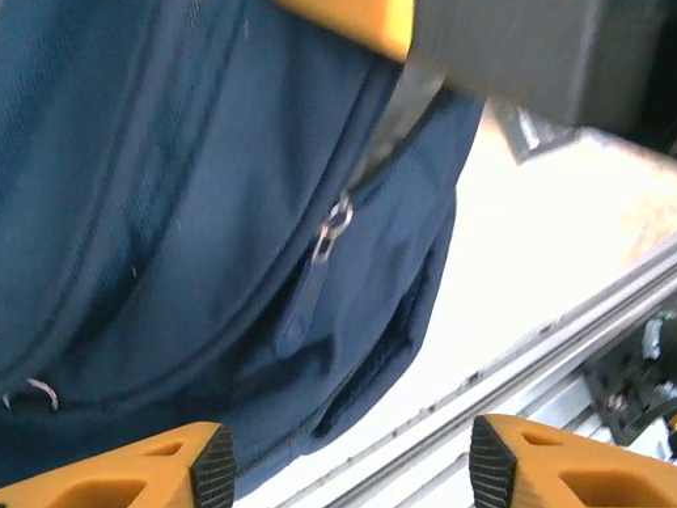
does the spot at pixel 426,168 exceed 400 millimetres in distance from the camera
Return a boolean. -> False
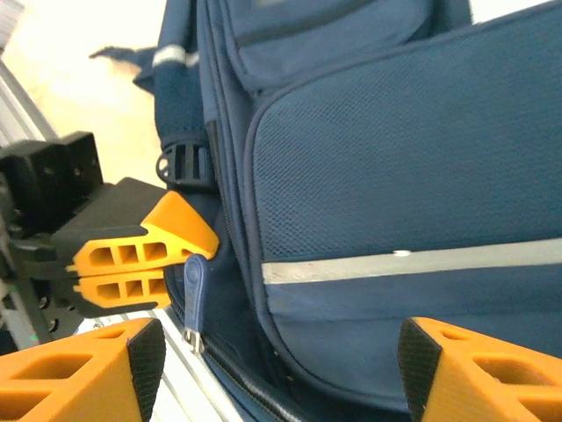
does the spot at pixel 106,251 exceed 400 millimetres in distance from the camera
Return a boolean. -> False
